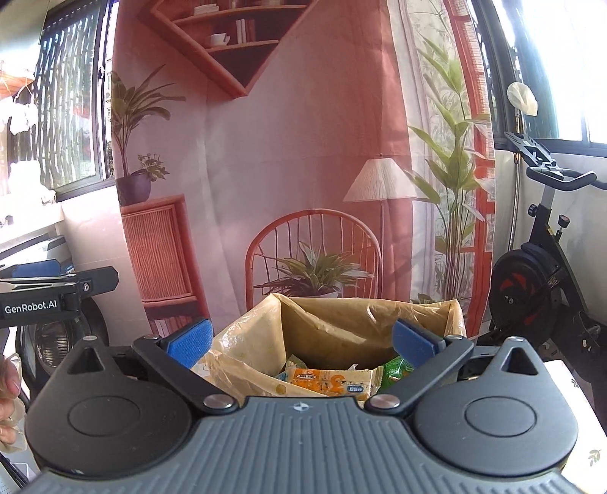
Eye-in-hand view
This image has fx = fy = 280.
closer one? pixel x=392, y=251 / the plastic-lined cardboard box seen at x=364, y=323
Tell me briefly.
The plastic-lined cardboard box seen at x=364, y=323.
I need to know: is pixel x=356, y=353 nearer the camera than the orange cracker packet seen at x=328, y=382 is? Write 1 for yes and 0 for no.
0
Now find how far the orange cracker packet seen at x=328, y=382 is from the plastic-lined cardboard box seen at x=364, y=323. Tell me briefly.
Around 5.2 in, point to point.
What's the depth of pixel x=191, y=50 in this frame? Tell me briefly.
That's 23.1 in.
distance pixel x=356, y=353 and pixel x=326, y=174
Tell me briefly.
Roughly 19.1 in in a straight line.
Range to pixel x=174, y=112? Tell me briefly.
The camera is 24.8 in from pixel x=174, y=112.
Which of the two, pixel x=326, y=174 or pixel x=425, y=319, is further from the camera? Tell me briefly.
Farther: pixel x=326, y=174
